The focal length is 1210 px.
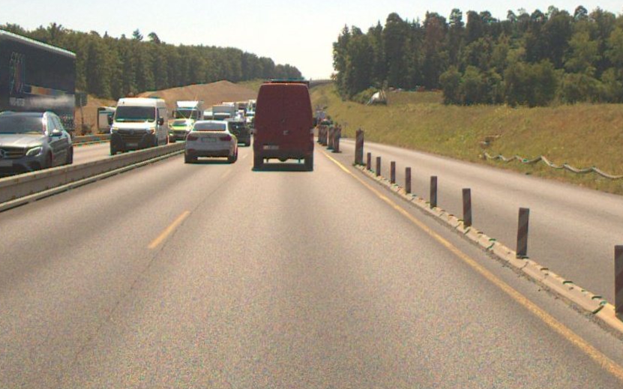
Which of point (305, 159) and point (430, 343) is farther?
point (305, 159)

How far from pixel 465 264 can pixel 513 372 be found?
5449 mm

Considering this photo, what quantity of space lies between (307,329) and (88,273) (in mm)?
3823

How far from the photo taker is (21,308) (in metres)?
9.88

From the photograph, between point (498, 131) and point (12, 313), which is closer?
point (12, 313)

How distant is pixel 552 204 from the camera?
23152 mm

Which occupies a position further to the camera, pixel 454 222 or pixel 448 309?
pixel 454 222

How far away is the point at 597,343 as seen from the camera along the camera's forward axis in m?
8.61

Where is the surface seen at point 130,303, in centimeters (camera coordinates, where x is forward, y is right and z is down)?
(1012, -151, 86)

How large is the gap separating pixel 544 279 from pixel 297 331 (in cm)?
389

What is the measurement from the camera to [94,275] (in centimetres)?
1195

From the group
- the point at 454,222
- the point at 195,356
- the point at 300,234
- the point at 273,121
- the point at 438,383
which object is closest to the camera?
the point at 438,383

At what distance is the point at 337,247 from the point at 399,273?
8.14ft

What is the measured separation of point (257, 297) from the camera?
10.7 m

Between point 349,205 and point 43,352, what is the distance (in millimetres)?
14781

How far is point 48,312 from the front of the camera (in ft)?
31.6

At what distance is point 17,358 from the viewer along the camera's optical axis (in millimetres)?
7959

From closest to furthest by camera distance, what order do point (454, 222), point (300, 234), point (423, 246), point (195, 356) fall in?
point (195, 356), point (423, 246), point (300, 234), point (454, 222)

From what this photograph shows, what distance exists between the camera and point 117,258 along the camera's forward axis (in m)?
13.4

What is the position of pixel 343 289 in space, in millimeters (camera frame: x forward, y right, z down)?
(11126, 297, 824)

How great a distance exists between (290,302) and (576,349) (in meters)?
2.91

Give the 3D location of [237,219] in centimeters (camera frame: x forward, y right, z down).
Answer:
(1887, -115, 36)

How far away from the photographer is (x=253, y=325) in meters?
9.13
